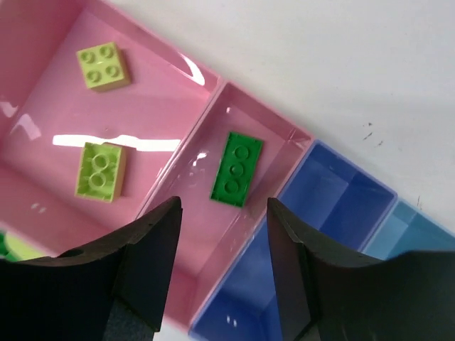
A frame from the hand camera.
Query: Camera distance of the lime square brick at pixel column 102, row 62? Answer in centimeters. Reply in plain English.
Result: The range from the camera to the lime square brick at pixel column 102, row 62 is 23.0 centimeters.
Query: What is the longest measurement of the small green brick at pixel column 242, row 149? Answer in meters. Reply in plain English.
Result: The true length of the small green brick at pixel column 242, row 149, not its pixel size, is 0.063 meters.
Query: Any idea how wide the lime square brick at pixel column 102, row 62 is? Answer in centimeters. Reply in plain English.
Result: The physical width of the lime square brick at pixel column 102, row 62 comes out to 3.4 centimeters.
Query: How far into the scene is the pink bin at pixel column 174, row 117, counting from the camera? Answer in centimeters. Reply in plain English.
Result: The camera is separated from the pink bin at pixel column 174, row 117 by 25.5 centimeters.
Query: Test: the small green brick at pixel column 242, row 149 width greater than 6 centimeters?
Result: No
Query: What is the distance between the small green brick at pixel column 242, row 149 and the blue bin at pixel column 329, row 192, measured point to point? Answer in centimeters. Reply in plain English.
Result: The vector from the small green brick at pixel column 242, row 149 to the blue bin at pixel column 329, row 192 has a length of 9.3 centimeters.
